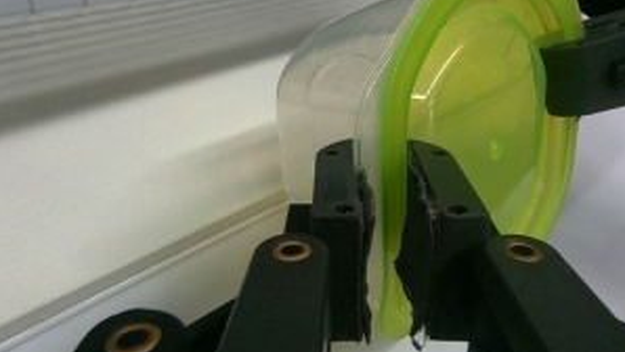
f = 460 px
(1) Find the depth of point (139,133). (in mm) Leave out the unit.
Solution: 197
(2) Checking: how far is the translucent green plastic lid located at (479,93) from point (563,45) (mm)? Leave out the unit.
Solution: 32
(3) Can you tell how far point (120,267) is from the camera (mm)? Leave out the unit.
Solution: 158
